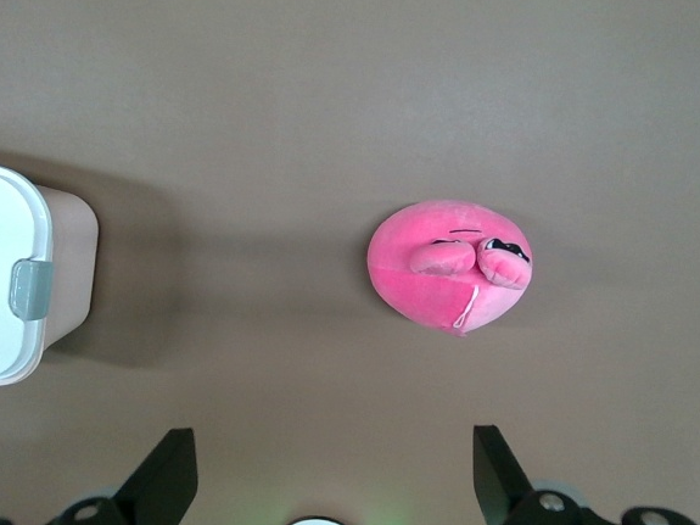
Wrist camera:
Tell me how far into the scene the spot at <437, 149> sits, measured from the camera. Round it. 59 cm.
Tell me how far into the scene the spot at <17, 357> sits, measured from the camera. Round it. 54 cm.
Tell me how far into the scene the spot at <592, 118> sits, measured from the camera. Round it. 57 cm.
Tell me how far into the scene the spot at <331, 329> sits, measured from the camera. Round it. 65 cm.
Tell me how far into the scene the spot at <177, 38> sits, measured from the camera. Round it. 59 cm.
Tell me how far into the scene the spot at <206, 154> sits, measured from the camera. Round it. 62 cm.
